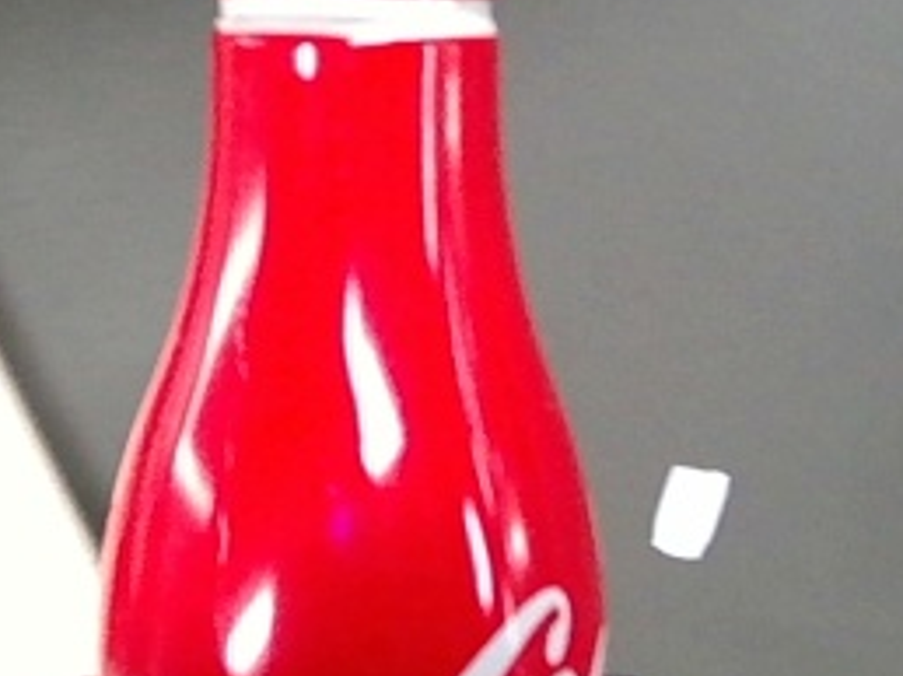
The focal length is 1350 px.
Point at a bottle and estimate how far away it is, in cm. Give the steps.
Location: (351, 649)
Opposite edges: (131, 451), (572, 451)
Size in the image = 572 - 131 = 441 px
Actual size ≈ 4.0 cm
Distance = focal length × actual size / size in the image = 1350 × 4.0 / 441 = 12.2 cm
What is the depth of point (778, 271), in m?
0.431
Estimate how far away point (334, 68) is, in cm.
11.1
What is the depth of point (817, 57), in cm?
42.3
